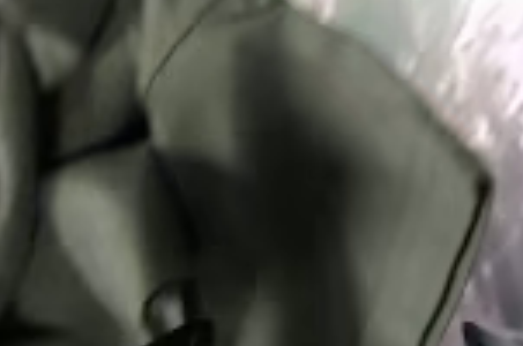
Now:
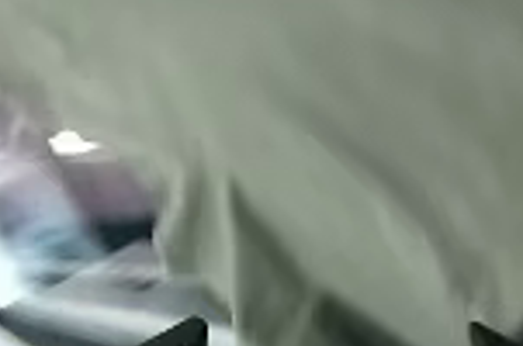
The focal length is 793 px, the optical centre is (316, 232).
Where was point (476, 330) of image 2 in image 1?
on the gripper
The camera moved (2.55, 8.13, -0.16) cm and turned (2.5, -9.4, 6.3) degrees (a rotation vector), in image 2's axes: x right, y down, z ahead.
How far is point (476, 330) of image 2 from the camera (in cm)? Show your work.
Same point in image 1: it moves with the camera, so can't triangulate
Depth ~ 16.2 cm
